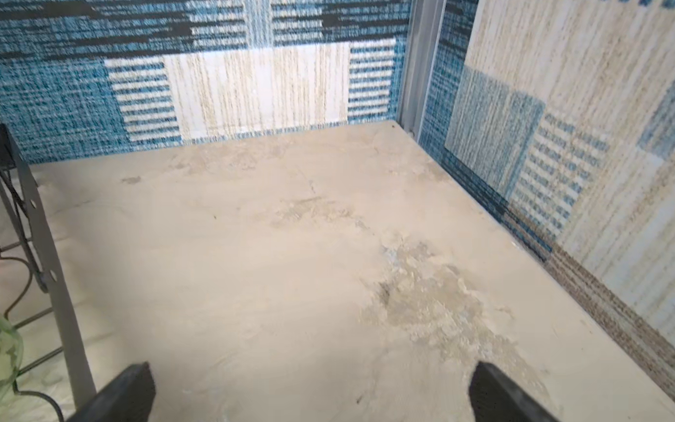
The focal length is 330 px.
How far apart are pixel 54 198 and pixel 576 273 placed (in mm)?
538

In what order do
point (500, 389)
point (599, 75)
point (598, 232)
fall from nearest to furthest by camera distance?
point (500, 389) → point (599, 75) → point (598, 232)

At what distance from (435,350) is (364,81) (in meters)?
0.378

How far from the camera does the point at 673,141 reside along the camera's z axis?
24.7 centimetres

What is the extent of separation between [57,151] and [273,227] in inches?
13.54

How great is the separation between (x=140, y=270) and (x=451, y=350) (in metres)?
0.258

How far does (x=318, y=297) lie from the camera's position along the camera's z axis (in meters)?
0.270

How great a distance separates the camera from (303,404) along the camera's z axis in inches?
8.27

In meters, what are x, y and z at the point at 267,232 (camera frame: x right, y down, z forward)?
(-0.071, 0.019, 0.322)

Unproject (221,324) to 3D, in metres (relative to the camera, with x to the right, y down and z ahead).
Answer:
(-0.089, 0.079, 0.245)

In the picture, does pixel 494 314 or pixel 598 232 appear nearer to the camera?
pixel 494 314

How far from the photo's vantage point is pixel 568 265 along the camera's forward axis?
337mm

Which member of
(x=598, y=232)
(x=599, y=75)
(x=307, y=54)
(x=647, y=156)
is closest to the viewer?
(x=647, y=156)

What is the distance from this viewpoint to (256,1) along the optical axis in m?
0.403

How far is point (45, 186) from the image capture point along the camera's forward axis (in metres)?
0.354

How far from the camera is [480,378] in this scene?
9.8 cm

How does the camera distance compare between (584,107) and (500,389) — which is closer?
(500,389)

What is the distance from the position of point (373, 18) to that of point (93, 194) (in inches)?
16.20

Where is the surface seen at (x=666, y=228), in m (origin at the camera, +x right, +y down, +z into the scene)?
(0.236, 0.011, 0.260)

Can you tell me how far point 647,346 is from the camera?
0.939 ft

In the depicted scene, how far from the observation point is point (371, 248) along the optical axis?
12.40 inches

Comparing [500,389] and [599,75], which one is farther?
[599,75]

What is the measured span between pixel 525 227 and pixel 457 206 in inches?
3.06
